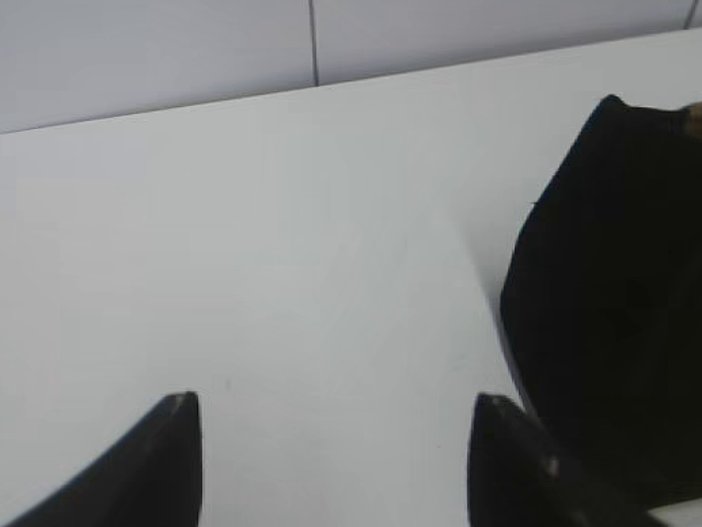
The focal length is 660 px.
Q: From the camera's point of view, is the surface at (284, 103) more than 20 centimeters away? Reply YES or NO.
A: YES
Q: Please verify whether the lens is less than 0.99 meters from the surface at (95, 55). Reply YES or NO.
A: YES
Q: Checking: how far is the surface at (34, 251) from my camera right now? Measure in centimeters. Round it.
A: Looks like 48 centimeters.
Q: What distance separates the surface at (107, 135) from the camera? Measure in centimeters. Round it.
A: Roughly 57 centimeters from the viewpoint.
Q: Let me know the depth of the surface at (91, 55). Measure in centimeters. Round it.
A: Depth: 57 centimeters.
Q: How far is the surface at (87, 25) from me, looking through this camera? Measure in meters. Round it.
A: Roughly 0.55 meters.
